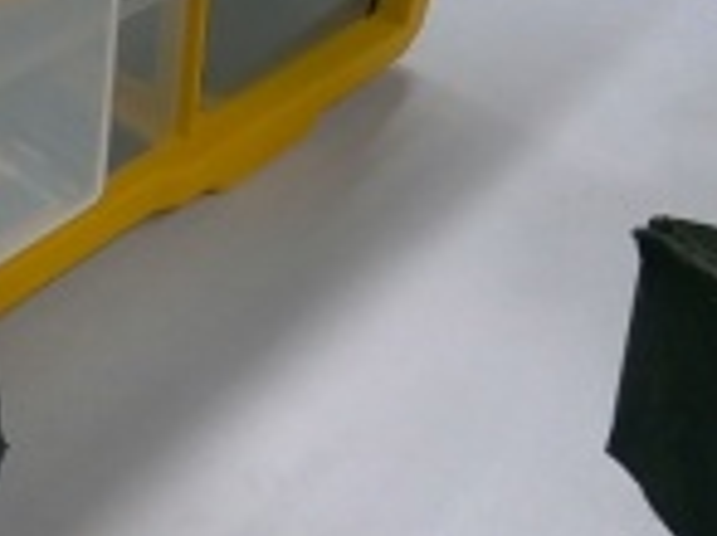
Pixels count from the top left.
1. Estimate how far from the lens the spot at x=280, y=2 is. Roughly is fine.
The z-distance from the camera to the spot at x=280, y=2 is 38 cm.
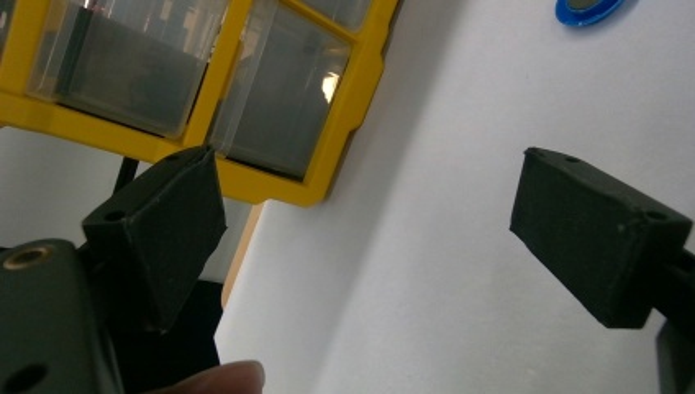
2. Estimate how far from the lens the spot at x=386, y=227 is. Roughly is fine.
The z-distance from the camera to the spot at x=386, y=227 is 23 cm.
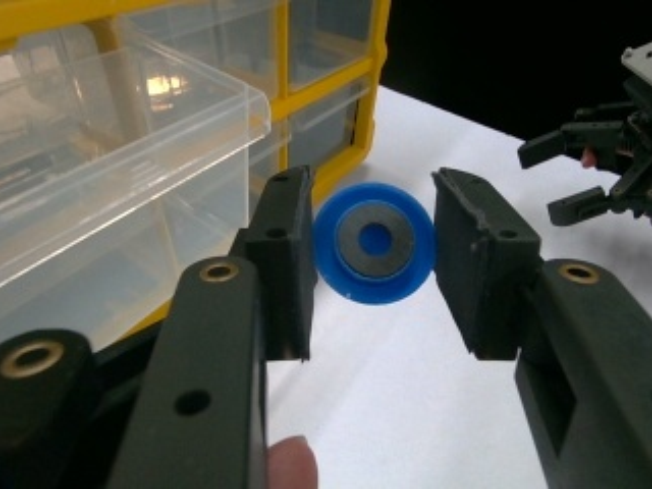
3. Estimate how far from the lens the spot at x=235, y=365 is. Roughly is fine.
The z-distance from the camera to the spot at x=235, y=365 is 6 cm.
